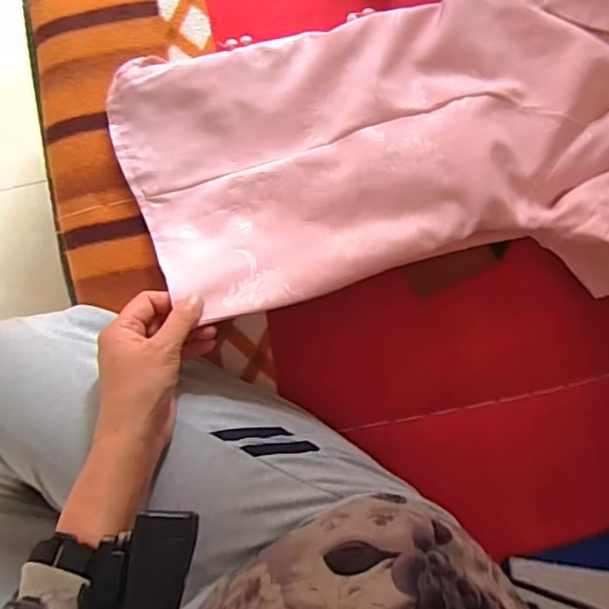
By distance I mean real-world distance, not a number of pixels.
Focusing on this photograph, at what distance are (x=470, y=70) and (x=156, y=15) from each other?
0.300 m

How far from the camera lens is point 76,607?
1.017 feet

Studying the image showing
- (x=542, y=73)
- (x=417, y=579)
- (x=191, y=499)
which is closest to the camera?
(x=417, y=579)

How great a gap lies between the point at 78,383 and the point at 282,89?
0.293 meters

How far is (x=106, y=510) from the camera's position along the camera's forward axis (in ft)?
1.122

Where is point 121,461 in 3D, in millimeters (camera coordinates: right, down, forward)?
(-108, 90, 354)

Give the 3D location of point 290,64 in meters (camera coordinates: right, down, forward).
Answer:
(-0.012, -0.218, 0.480)

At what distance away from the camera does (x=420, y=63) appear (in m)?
0.487

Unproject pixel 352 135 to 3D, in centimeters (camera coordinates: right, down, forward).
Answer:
(4.2, -14.8, 47.1)

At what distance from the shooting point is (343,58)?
48.0 cm

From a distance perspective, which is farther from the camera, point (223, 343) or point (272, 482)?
point (223, 343)

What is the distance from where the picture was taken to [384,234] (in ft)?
1.489

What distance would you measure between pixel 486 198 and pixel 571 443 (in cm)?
23.0

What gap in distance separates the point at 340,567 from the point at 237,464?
3.85 inches

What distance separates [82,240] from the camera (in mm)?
498

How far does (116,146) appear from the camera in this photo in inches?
18.98

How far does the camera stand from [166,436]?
396mm

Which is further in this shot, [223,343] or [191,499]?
[223,343]

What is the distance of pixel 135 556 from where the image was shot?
12.53 inches

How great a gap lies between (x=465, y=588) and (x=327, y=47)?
0.418 meters

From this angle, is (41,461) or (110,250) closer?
(41,461)

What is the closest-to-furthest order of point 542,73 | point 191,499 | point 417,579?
point 417,579 → point 191,499 → point 542,73

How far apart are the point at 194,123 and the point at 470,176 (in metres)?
0.244
